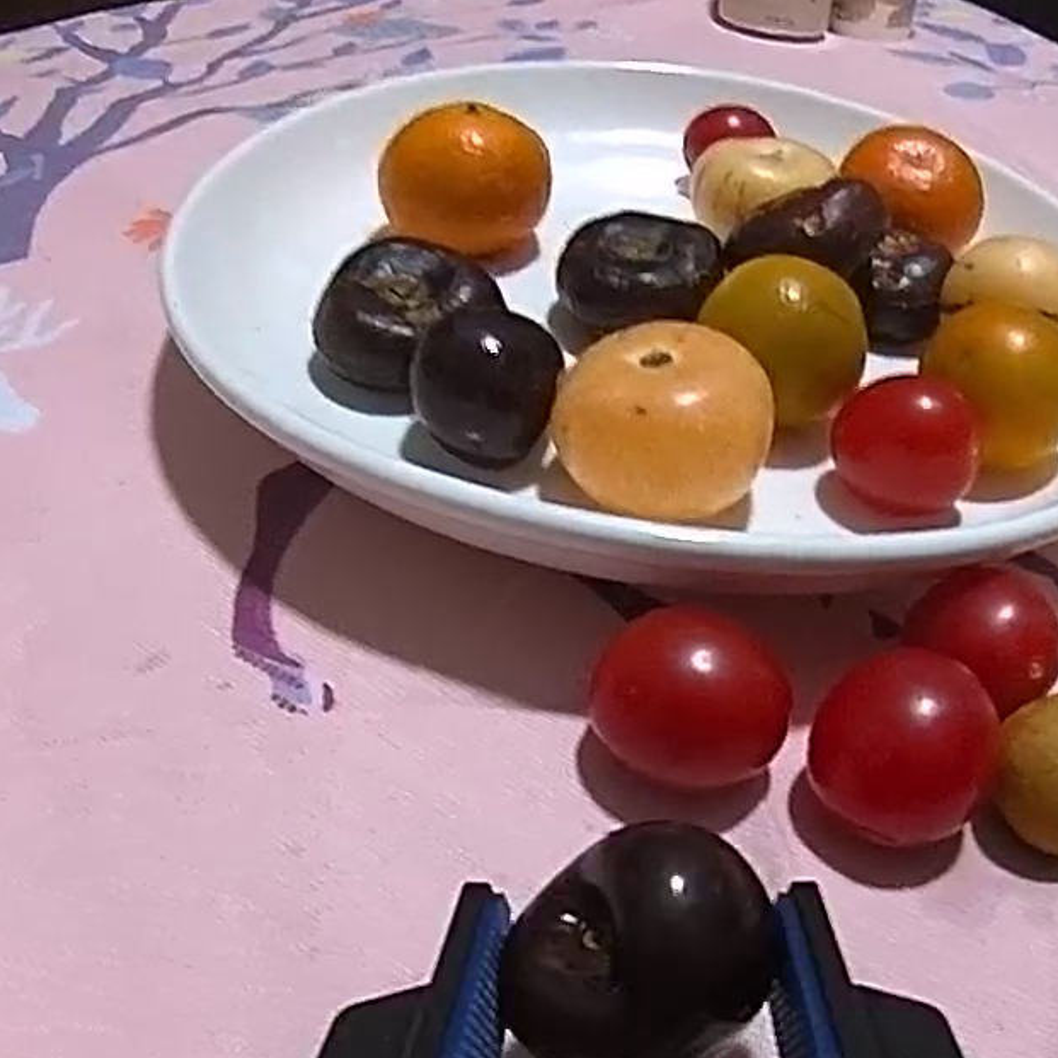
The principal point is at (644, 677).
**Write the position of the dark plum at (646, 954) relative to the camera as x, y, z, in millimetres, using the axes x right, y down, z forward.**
(1, 31, 107)

